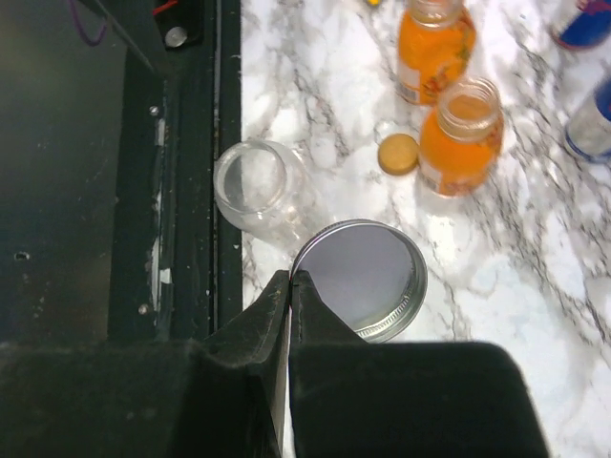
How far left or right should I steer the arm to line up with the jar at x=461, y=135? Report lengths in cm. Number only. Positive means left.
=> -11.3
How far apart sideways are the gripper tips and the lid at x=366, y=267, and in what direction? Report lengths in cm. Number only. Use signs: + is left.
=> -2.9
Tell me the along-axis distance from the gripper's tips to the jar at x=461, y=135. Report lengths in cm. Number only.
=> 13.3
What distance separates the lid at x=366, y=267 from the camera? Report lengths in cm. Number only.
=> 14.8
